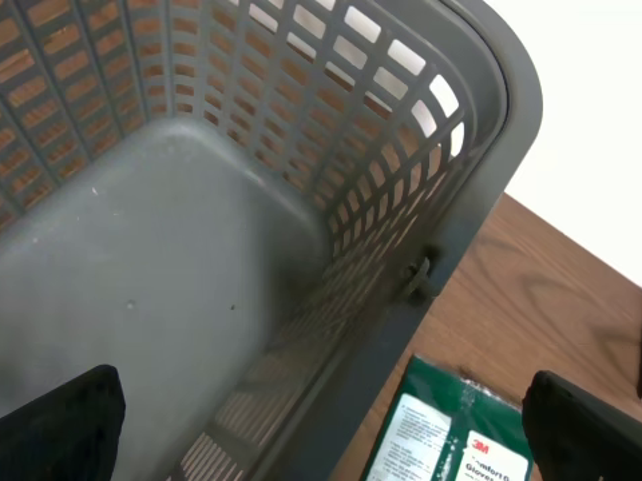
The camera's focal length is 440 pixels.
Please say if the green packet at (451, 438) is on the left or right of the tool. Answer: Confirmed: right.
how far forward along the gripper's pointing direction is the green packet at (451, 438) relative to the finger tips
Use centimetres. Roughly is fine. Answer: About 21 centimetres.
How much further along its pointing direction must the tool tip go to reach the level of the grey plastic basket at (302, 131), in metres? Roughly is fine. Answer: Something like 0.31 metres.
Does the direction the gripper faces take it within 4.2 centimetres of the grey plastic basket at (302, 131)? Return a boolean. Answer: true
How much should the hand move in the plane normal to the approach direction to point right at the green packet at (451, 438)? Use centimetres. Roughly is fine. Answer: The gripper should go 12 centimetres to the right and 27 centimetres down.
